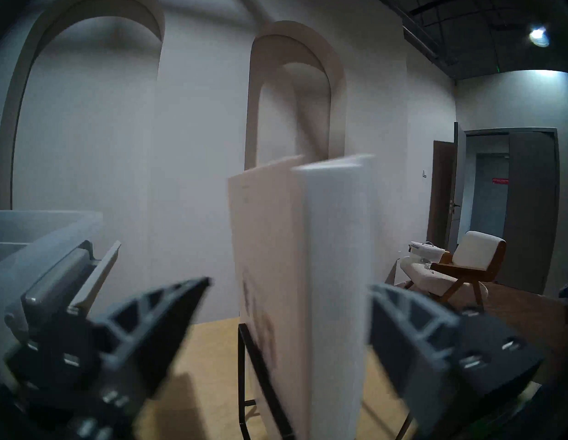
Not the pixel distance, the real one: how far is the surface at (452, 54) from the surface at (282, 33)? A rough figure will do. around 307 centimeters
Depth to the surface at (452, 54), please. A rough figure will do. around 269 centimeters
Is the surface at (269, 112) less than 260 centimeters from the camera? yes
